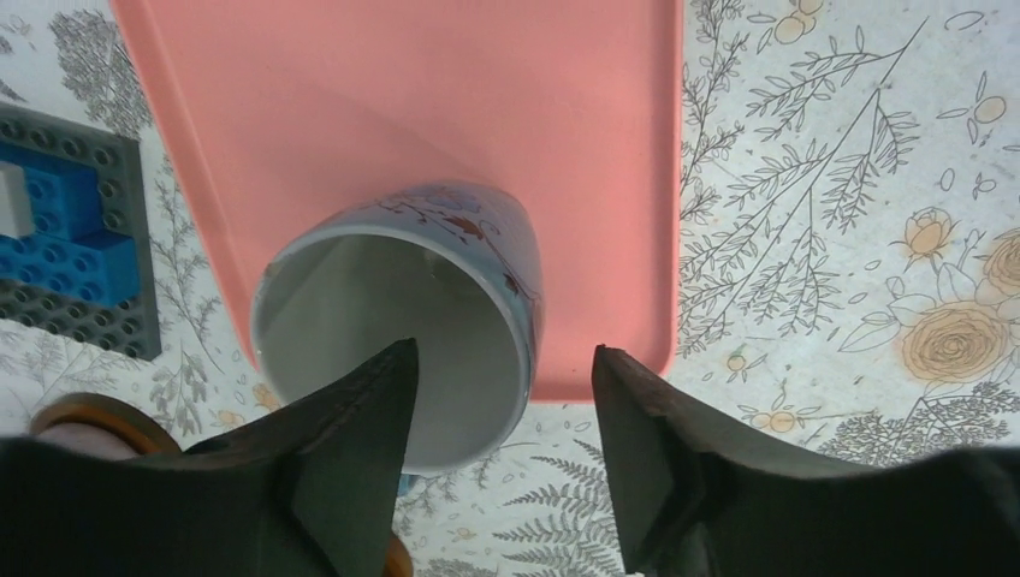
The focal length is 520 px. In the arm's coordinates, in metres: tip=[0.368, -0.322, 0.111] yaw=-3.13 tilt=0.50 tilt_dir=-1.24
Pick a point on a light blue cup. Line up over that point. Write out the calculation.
Light blue cup: pixel (469, 241)
Spot straight below the gripper: (542, 256)
Error right in the picture ~ -0.008 m
Error up in the picture ~ 0.037 m
Picture right, in the arm's axes = (cos(yaw), sin(yaw)) = (cos(-3.13), sin(-3.13)) = (-1.000, -0.012)
Picture up, in the arm's axes = (-sin(yaw), cos(yaw)) = (0.012, -1.000)
Move = error right * picture right + error up * picture up = -0.008 * (-1.000, -0.012) + 0.037 * (0.012, -1.000) = (0.008, -0.037) m
Goal = tip + move = (0.368, -0.322) + (0.008, -0.037) = (0.376, -0.359) m
Distance to move = sqrt(0.008**2 + (-0.037)**2) = 0.038 m
Lined up before the move (within 0.02 m)? 0.038 >= 0.02, so no
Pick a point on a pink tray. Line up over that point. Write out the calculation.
Pink tray: pixel (422, 97)
Spot straight below the gripper: (542, 256)
Error right in the picture ~ -0.051 m
Error up in the picture ~ 0.067 m
Picture right, in the arm's axes = (cos(yaw), sin(yaw)) = (cos(-3.13), sin(-3.13)) = (-1.000, -0.012)
Picture up, in the arm's axes = (-sin(yaw), cos(yaw)) = (0.012, -1.000)
Move = error right * picture right + error up * picture up = -0.051 * (-1.000, -0.012) + 0.067 * (0.012, -1.000) = (0.052, -0.066) m
Goal = tip + move = (0.368, -0.322) + (0.052, -0.066) = (0.420, -0.388) m
Distance to move = sqrt(0.052**2 + (-0.066)**2) = 0.084 m
Lined up before the move (within 0.02 m)? 0.084 >= 0.02, so no
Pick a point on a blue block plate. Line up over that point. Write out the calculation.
Blue block plate: pixel (73, 241)
Spot straight below the gripper: (542, 256)
Error right in the picture ~ -0.221 m
Error up in the picture ~ 0.003 m
Picture right, in the arm's axes = (cos(yaw), sin(yaw)) = (cos(-3.13), sin(-3.13)) = (-1.000, -0.012)
Picture up, in the arm's axes = (-sin(yaw), cos(yaw)) = (0.012, -1.000)
Move = error right * picture right + error up * picture up = -0.221 * (-1.000, -0.012) + 0.003 * (0.012, -1.000) = (0.221, 0.000) m
Goal = tip + move = (0.368, -0.322) + (0.221, 0.000) = (0.589, -0.322) m
Distance to move = sqrt(0.221**2 + 0.000**2) = 0.221 m
Lined up before the move (within 0.02 m)? 0.221 >= 0.02, so no
